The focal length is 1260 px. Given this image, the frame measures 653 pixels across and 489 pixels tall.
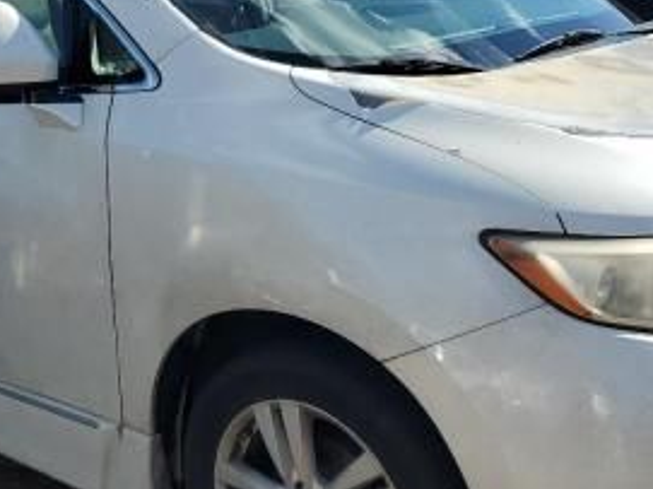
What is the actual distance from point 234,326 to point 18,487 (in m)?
1.38

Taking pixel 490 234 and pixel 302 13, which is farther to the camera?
pixel 302 13

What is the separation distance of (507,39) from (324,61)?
1.95 feet

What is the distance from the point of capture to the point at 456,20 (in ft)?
10.5

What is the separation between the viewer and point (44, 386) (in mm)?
3096

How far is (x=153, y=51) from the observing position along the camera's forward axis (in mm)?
2795

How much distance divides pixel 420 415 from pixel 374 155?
51 cm

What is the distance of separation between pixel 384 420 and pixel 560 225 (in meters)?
0.51

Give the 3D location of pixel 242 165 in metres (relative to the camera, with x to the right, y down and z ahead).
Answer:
(-0.17, -0.16, 2.57)

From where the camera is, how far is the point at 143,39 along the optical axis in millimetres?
2817

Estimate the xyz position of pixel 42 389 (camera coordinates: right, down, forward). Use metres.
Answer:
(-0.71, 0.36, 3.10)

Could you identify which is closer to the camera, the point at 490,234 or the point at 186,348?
the point at 490,234

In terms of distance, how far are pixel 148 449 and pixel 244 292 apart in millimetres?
575

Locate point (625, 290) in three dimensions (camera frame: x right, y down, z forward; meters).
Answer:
(0.52, 0.08, 2.21)

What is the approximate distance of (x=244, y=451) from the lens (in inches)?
111

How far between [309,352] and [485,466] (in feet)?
1.46

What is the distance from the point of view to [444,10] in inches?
127

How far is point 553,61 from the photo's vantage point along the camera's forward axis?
300 centimetres

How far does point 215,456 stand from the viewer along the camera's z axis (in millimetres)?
2802

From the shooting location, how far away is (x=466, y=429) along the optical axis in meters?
2.31
